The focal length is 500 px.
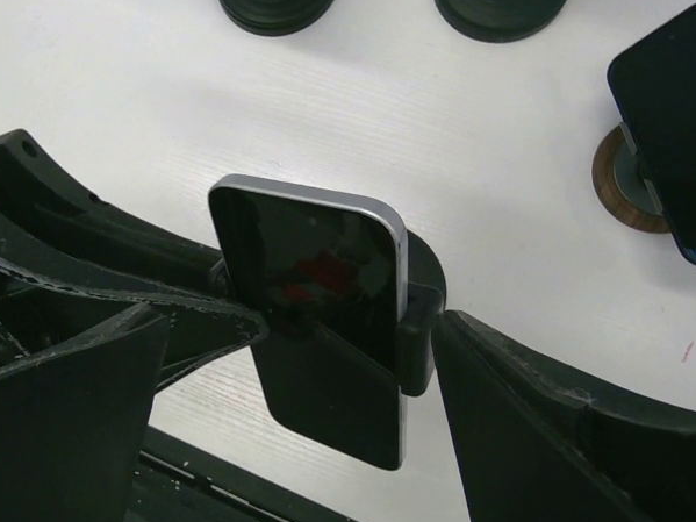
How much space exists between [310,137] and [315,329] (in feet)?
0.90

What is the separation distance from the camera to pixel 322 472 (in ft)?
1.31

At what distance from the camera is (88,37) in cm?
44.5

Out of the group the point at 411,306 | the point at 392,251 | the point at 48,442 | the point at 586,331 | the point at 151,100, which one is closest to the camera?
the point at 48,442

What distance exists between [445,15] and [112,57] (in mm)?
301

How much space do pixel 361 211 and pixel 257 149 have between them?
30.6 centimetres

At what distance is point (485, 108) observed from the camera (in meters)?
0.42

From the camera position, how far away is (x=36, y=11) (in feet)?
1.48

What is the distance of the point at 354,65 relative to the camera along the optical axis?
429mm

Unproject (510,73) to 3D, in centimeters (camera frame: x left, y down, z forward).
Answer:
(-13.3, -15.4, 42.2)

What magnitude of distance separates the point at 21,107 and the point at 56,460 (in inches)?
18.82

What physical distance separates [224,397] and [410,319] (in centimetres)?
28.8

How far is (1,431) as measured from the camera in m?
0.07

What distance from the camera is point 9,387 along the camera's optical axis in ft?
0.25

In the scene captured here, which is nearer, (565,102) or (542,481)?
(542,481)

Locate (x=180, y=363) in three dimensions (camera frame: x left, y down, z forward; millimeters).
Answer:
(67, 41, 195)

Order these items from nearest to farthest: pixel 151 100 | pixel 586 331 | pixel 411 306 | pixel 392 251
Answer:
pixel 392 251
pixel 411 306
pixel 586 331
pixel 151 100

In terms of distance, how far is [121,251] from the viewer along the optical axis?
0.20m

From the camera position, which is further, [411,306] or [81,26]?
[81,26]

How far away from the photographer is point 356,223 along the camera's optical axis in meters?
0.15

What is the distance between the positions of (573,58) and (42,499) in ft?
1.52

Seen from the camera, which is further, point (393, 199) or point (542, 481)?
point (393, 199)

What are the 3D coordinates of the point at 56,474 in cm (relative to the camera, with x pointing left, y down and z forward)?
(4.9, 3.6, 8.1)
